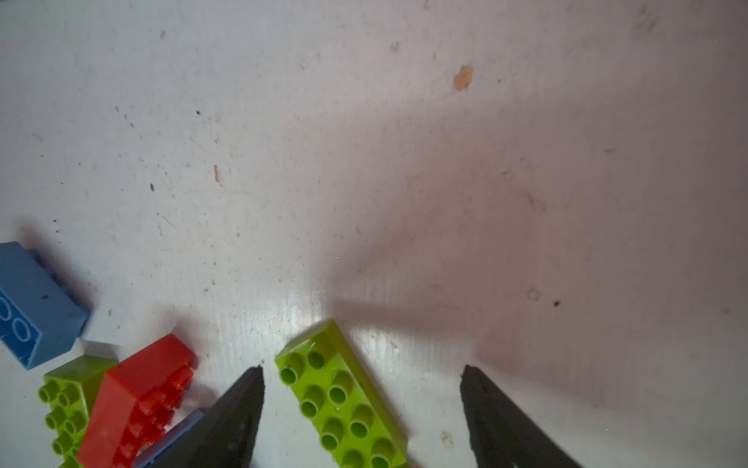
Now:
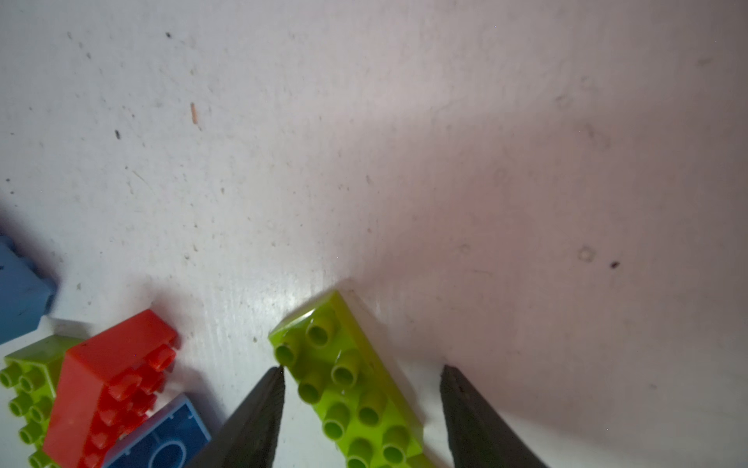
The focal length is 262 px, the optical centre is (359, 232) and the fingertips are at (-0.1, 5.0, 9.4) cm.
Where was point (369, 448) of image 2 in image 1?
[360, 458]
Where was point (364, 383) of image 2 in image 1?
[355, 401]
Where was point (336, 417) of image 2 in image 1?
[332, 430]
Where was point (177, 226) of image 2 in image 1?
[199, 263]
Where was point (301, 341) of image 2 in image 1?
[302, 364]
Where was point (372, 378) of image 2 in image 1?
[361, 396]
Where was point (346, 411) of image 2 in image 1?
[340, 425]
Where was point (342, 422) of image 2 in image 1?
[337, 435]
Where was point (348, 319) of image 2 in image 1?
[342, 345]
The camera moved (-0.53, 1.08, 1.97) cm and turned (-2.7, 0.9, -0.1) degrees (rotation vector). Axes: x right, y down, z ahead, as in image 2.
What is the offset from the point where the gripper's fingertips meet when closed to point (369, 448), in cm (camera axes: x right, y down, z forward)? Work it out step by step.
Match in image 1: (360, 458)
Lens distortion: small
Without the rotation = (360, 458) rotated by (2.7, -0.9, 0.1) degrees = (356, 437)
Disparity in x = 356 - 369 = -13 px
Pixels from centre = 356 - 359 = -3 px
Depth = (focal length * move right - pixels from centre * move ahead) / disparity = (262 * (-0.53) - (-3) * 1.97) / (-13) = (-138.86 - (-5.91)) / (-13) = -132.95 / (-13) = 10.2 cm
Right of the camera ~ 0.4 cm
Down from the camera ~ 7.9 cm
From the fingertips = (right, down, depth) - fingertips = (0.4, 7.9, 10.2) - (-0.1, 5.0, 9.4) = (0.5, 2.9, 0.8) cm
Is that point where the fingertips would close? no
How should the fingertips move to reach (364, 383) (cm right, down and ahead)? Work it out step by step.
Match in image 1: (355, 401)
Lens distortion: small
Without the rotation = (355, 401) rotated by (2.7, -0.9, 0.1) degrees = (351, 384)
Disparity in x = 351 - 364 = -13 px
Pixels from centre = 351 - 359 = -8 px
Depth = (focal length * move right - pixels from centre * move ahead) / disparity = (262 * (-0.53) - (-8) * 1.97) / (-13) = (-138.86 - (-15.76)) / (-13) = -123.1 / (-13) = 9.5 cm
Right of the camera ~ 0.2 cm
Down from the camera ~ 5.1 cm
From the fingertips = (right, down, depth) - fingertips = (0.2, 5.1, 9.5) - (-0.1, 5.0, 9.4) = (0.3, 0.1, 0.1) cm
Is that point where the fingertips would close? yes
